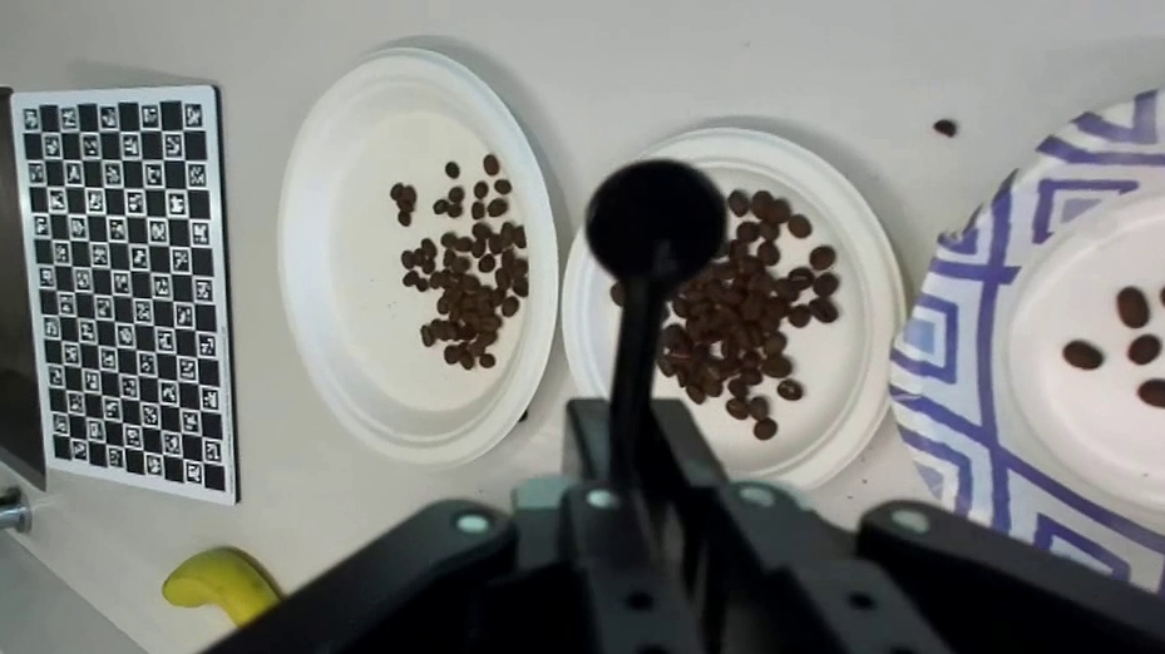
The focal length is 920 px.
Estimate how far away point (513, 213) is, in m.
0.449
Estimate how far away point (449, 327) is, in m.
0.489
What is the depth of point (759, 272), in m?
0.362
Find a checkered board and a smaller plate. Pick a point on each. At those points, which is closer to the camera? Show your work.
Checkered board: pixel (117, 148), depth: about 66.0 cm
Smaller plate: pixel (753, 160), depth: about 34.9 cm
Depths: 34.9 < 66.0
Closer: smaller plate
